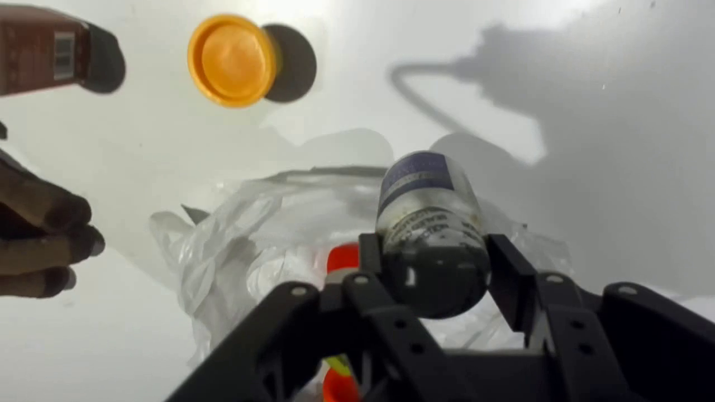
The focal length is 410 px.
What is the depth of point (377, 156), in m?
0.309
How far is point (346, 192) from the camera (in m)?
0.270
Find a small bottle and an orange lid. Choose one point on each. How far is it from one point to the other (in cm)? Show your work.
Small bottle: at (43, 35), depth ≈ 24.8 cm
Orange lid: at (232, 51), depth ≈ 23.7 cm
Gap in the image plane ≈ 11.8 cm
Depth gap = 24.8 - 23.7 = 1.1 cm
Total distance = √(gap in the image plane² + depth gap²) = √(11.8² + 1.1²) = 11.9 cm
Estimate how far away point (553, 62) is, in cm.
27.2
